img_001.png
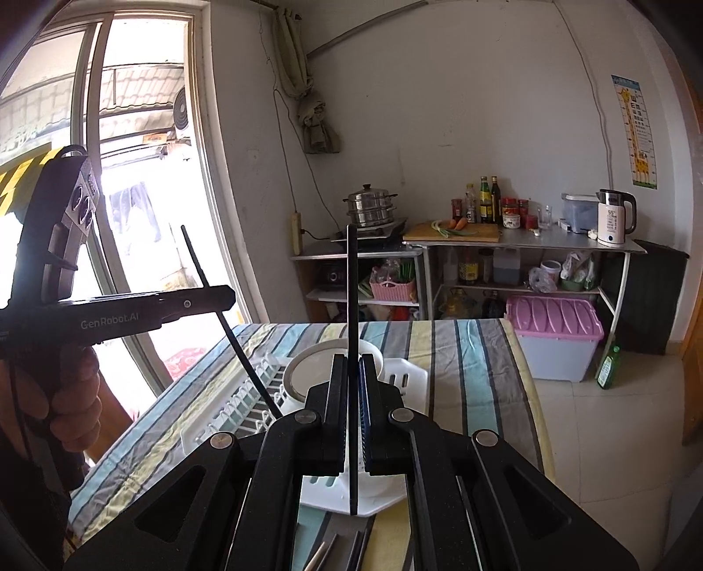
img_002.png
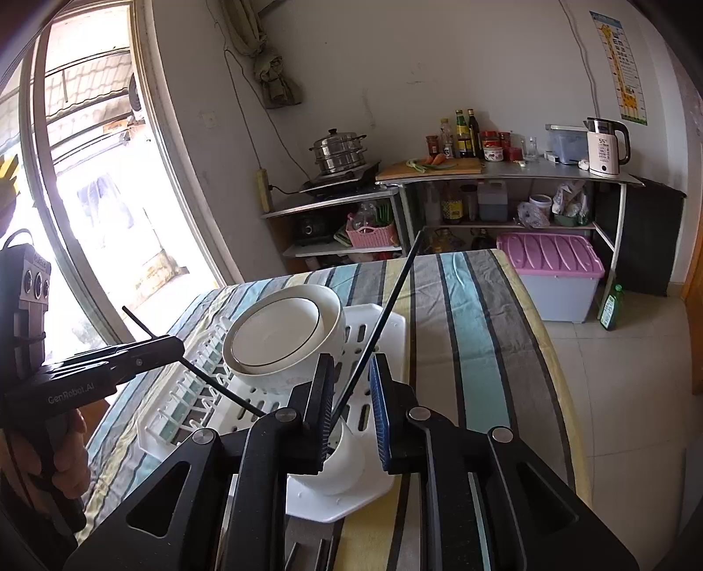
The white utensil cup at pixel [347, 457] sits 17.9 centimetres from the camera.
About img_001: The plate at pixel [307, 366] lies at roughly 42.0 centimetres from the camera.
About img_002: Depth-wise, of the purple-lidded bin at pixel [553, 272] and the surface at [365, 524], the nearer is the surface at [365, 524].
